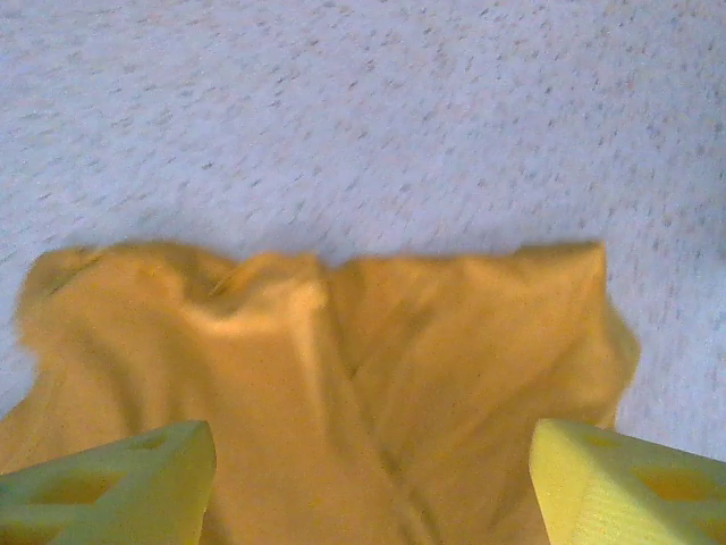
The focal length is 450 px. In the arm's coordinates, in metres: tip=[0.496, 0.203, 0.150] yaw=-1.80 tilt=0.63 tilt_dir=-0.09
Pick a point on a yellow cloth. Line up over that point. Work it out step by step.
Yellow cloth: pixel (371, 392)
Where the gripper would land: (395, 390)
Error right in the image ≈ -0.012 m
Error up in the image ≈ -0.002 m
Image right, in the arm's axes = (cos(yaw), sin(yaw)) = (cos(-1.80), sin(-1.80)) = (-0.227, -0.974)
Image up, in the arm's axes = (-sin(yaw), cos(yaw)) = (0.974, -0.227)
Move = error right × image right + error up × image up = -0.012 × (-0.227, -0.974) + (-0.002) × (0.974, -0.227) = (0.001, 0.012) m
New position = tip + move = (0.496, 0.203) + (0.001, 0.012) = (0.497, 0.215) m
Length of the move = √(0.001² + 0.012²) = 0.012 m
Lined up before moving (within 0.02 m)? 0.012 < 0.02, so yes
